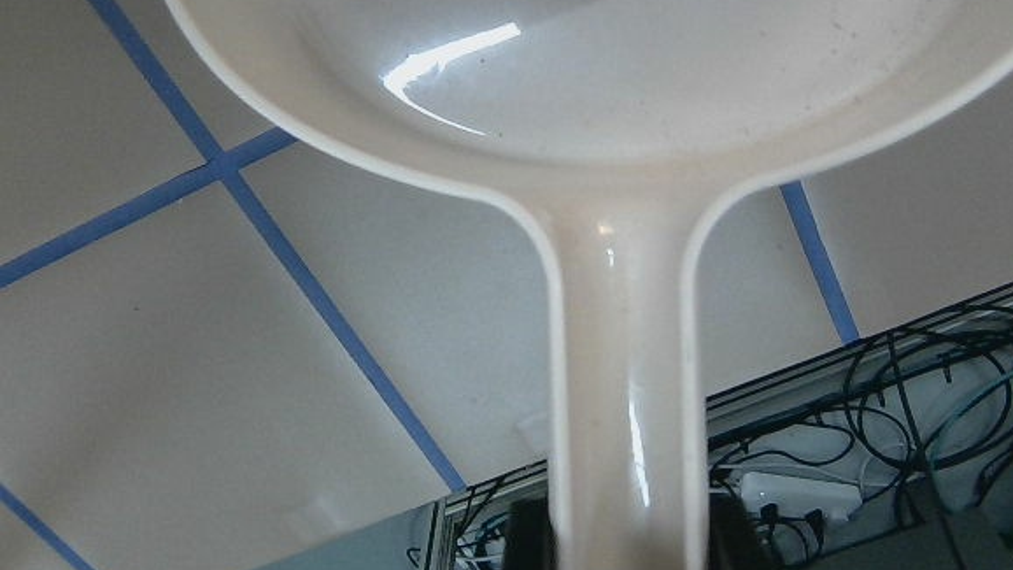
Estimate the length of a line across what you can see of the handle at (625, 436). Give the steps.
Physical size ~ 2.8 cm
Edges: (553, 438), (704, 434)
Size in pixels = sqrt((704 - 553)**2 + (438 - 434)**2) = 151 px
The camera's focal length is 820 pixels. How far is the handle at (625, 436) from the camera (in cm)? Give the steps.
Distance from the camera = focal length * physical size / size in pixels = 820 * 2.8 / 151 = 15.2 cm
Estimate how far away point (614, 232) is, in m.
0.171
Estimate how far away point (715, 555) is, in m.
0.141
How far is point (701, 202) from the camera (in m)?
0.163
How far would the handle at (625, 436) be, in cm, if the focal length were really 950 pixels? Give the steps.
Distance from the camera = focal length * physical size / size in pixels = 950 * 2.8 / 151 = 17.6 cm
